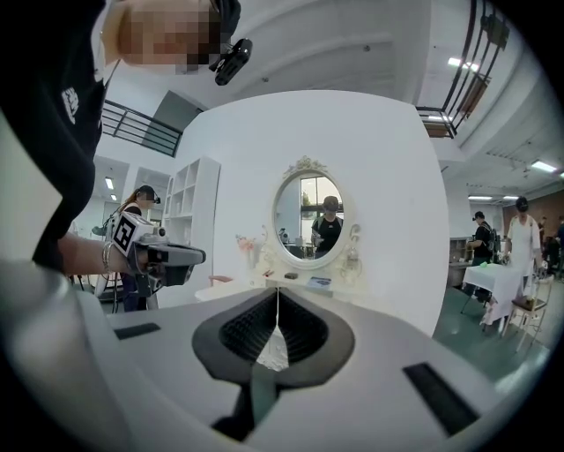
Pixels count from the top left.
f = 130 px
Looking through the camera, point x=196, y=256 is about 21.0 cm away.
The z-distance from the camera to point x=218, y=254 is 127.6 cm.
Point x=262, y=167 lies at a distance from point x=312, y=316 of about 115.9 cm.
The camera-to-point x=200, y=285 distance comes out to 117.2 cm.
